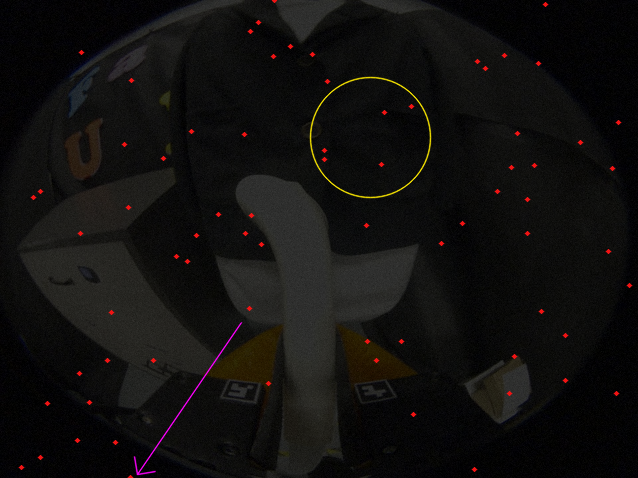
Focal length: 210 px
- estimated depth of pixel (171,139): 9.1 inches.
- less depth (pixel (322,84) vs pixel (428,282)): Pixel (322,84).
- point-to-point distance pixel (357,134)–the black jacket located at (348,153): 1.2 inches.
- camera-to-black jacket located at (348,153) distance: 9.4 inches.
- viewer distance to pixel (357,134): 9.0 inches.
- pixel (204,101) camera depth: 7.1 inches.
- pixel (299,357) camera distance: 3.8 inches.
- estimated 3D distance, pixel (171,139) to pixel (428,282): 34.1 inches.
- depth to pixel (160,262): 9.0 inches.
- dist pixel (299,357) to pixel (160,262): 9.7 inches.
